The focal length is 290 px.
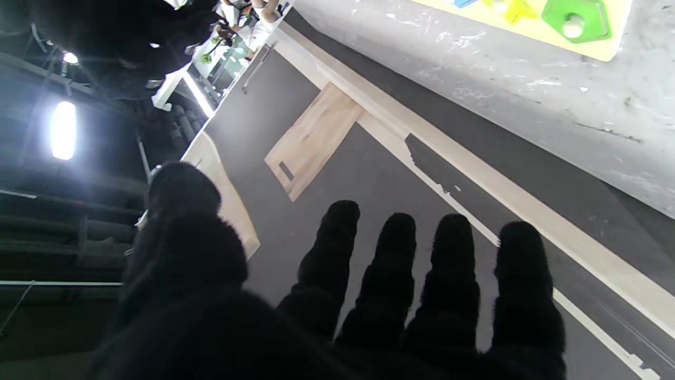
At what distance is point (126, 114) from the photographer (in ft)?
9.70

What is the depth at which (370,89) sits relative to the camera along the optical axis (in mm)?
715

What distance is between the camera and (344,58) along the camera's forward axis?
2.600 ft

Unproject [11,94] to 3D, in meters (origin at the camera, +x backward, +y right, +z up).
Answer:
(-2.375, -2.786, 0.772)

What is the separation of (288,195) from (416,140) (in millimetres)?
375

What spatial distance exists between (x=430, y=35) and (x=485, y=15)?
0.14 m

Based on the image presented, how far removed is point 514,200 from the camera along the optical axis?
18.36 inches

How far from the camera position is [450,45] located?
1.245 feet

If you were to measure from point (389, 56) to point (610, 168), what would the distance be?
0.43 meters

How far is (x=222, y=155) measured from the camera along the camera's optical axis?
3.412 feet

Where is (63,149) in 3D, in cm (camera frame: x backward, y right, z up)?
(-212.8, -207.5, 27.5)

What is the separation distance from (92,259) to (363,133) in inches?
108.61

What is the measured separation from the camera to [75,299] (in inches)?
85.20

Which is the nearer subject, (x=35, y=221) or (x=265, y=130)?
(x=265, y=130)

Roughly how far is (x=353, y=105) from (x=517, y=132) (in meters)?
0.38

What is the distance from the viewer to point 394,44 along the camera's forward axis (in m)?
0.53

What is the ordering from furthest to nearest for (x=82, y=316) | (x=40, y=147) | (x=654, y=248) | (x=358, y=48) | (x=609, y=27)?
(x=40, y=147), (x=82, y=316), (x=358, y=48), (x=654, y=248), (x=609, y=27)

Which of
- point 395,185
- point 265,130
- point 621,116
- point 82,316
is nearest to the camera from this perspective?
point 621,116

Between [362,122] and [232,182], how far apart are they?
507 millimetres

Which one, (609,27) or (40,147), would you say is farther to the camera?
(40,147)

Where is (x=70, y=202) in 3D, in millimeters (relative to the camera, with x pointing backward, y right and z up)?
(-2375, -2254, -142)

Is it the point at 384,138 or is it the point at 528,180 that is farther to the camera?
the point at 384,138

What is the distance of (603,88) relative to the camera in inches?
9.75
